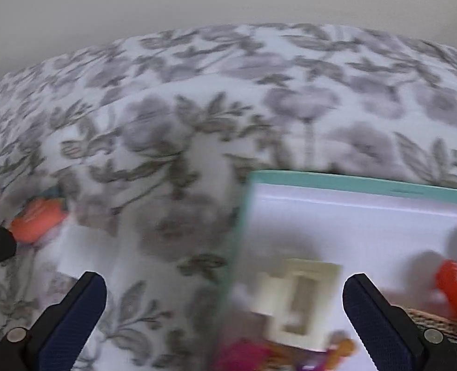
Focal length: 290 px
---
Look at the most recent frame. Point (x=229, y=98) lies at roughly 27.3 centimetres from the camera.
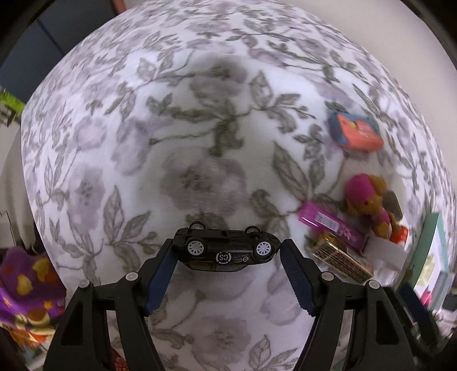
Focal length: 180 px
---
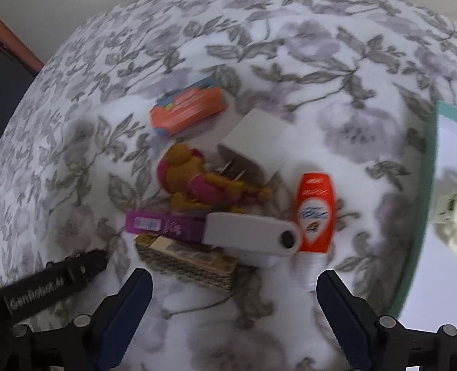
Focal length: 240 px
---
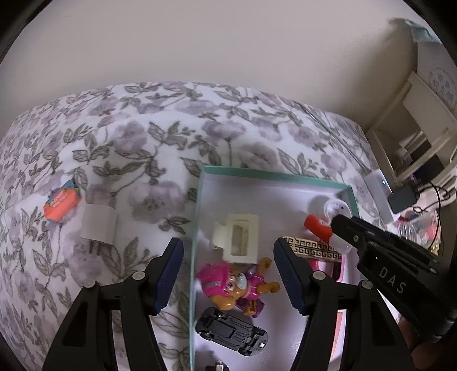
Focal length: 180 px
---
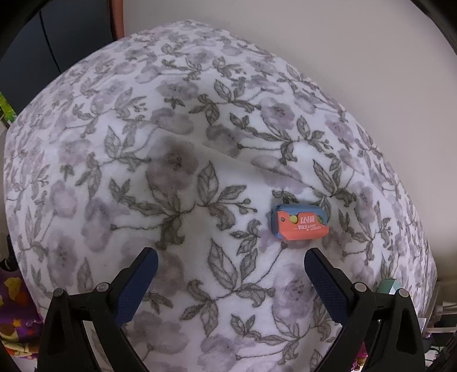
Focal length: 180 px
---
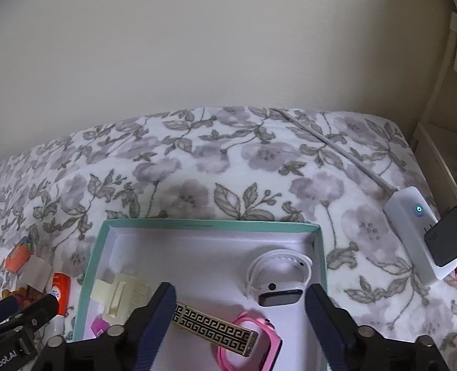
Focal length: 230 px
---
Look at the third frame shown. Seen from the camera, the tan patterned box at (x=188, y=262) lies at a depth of 14.8 centimetres.
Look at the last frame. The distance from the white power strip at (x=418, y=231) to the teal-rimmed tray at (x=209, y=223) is 22.4 centimetres.
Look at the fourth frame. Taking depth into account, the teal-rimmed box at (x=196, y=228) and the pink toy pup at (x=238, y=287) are 7.1 centimetres apart.
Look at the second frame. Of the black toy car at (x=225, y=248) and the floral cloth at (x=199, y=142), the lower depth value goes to the black toy car.
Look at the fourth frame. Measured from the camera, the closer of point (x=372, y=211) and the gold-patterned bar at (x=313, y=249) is the gold-patterned bar at (x=313, y=249).
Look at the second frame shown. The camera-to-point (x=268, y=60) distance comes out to 16.9 centimetres.
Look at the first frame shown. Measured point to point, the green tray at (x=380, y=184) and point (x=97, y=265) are 21.2 centimetres apart.
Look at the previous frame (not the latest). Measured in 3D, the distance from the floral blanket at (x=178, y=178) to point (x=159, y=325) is 16.9 centimetres.
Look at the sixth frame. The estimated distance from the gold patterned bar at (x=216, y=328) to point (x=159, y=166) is 23.2 centimetres.
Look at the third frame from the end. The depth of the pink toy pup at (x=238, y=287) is 13.4 centimetres.
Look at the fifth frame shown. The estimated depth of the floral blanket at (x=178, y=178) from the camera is 20.2 centimetres.
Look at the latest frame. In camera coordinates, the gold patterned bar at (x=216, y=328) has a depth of 14.4 centimetres.
